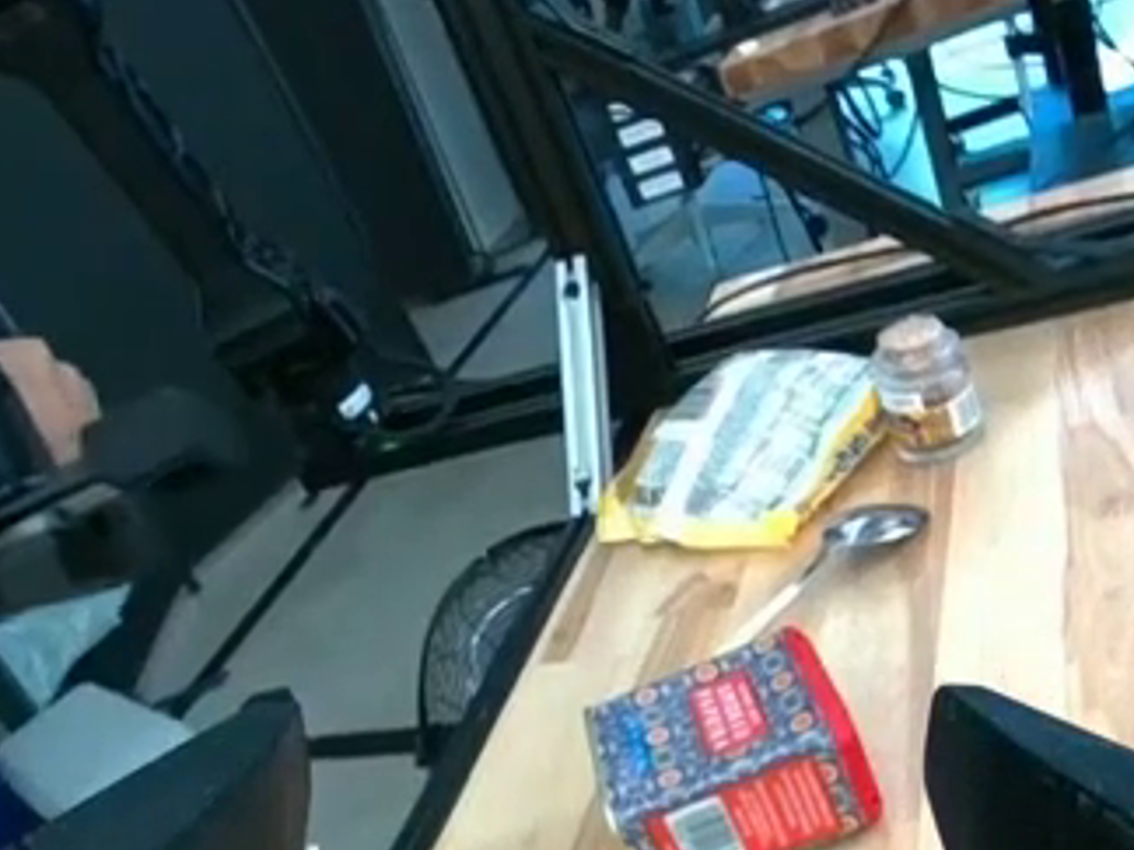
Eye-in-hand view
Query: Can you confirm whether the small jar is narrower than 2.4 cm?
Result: No.
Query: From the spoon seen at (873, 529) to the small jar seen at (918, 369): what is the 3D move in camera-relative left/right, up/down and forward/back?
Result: Right by 2.8 cm, up by 7.3 cm and forward by 2.5 cm.
